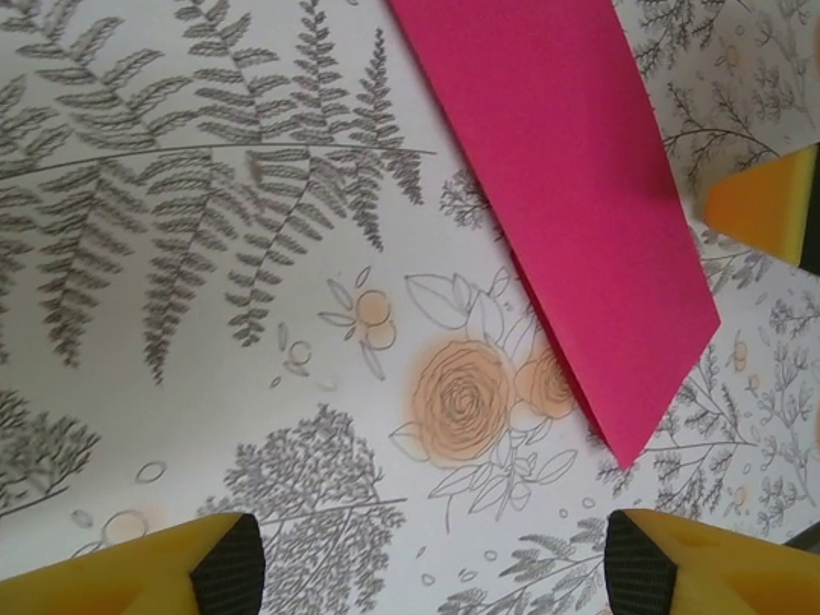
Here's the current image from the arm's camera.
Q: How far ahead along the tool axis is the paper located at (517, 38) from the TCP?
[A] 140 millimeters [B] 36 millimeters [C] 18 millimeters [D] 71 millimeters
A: [A] 140 millimeters
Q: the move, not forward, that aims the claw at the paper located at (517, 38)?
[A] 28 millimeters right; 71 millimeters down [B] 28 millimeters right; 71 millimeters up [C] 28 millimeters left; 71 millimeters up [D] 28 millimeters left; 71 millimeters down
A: [B] 28 millimeters right; 71 millimeters up
